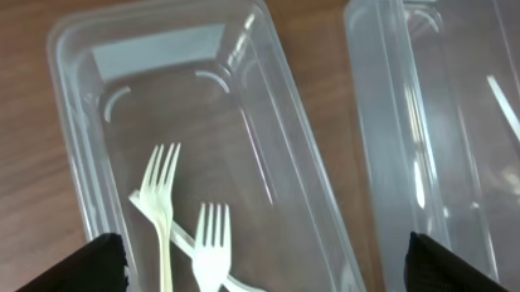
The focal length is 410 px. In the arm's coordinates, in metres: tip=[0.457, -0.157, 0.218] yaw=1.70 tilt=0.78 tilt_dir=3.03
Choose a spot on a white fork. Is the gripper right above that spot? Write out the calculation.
White fork: at (212, 247)
Going straight down, the gripper lands at: (194, 239)
Error right in the picture ≈ 0.013 m
Error up in the picture ≈ -0.006 m
Picture right, in the arm's axes = (cos(yaw), sin(yaw)) = (cos(1.70), sin(1.70)) = (-0.129, 0.992)
Picture up, in the arm's axes = (-sin(yaw), cos(yaw)) = (-0.992, -0.129)
Move = error right × picture right + error up × picture up = 0.013 × (-0.129, 0.992) + (-0.006) × (-0.992, -0.129) = (0.004, 0.014) m
Goal = tip + move = (0.457, -0.157) + (0.004, 0.014) = (0.461, -0.143) m
Distance to move = √(0.004² + 0.014²) = 0.015 m
Lined up (within 0.02 m)? 0.015 < 0.02, so yes
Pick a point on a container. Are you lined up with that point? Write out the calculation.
Container: at (445, 24)
Going straight down, the gripper lands at: (194, 239)
Error right in the picture ≈ 0.240 m
Error up in the picture ≈ 0.211 m
Picture right, in the arm's axes = (cos(yaw), sin(yaw)) = (cos(1.70), sin(1.70)) = (-0.129, 0.992)
Picture up, in the arm's axes = (-sin(yaw), cos(yaw)) = (-0.992, -0.129)
Move = error right × picture right + error up × picture up = 0.240 × (-0.129, 0.992) + 0.211 × (-0.992, -0.129) = (-0.240, 0.211) m
Goal = tip + move = (0.457, -0.157) + (-0.240, 0.211) = (0.217, 0.054) m
Distance to move = √((-0.240)² + 0.211²) = 0.320 m
Lined up (within 0.02 m)? 0.320 ≥ 0.02, so no
